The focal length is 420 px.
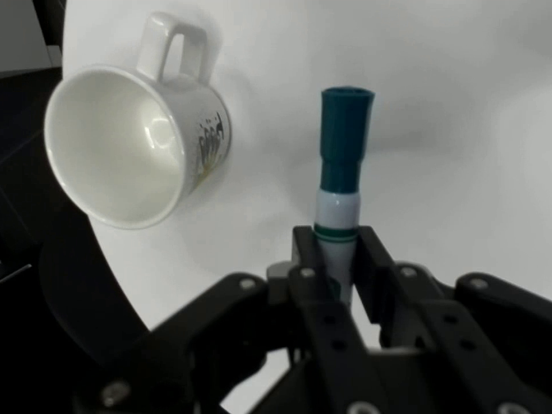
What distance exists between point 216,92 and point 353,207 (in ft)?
0.580

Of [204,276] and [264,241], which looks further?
[204,276]

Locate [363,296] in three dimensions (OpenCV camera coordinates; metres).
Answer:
(0.032, 0.033, 0.157)

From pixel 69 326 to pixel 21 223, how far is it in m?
0.653

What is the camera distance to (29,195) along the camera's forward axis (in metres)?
1.251

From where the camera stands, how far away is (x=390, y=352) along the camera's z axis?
98 millimetres

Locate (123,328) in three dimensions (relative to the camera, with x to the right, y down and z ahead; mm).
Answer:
(-287, 229, 780)

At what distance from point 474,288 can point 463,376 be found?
46mm

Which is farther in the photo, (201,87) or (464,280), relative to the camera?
(201,87)

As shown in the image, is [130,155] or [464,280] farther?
[130,155]

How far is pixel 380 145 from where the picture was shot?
27.7 cm

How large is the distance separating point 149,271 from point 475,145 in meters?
0.273

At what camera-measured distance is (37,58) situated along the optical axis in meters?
1.000

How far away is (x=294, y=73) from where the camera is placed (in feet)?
0.906

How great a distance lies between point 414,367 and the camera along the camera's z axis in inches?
3.66

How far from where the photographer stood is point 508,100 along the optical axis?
249 millimetres

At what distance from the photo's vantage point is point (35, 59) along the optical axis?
3.257 ft

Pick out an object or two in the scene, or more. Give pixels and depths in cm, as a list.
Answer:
- white cup (131, 146): 29.5 cm
- marker (346, 135): 14.2 cm
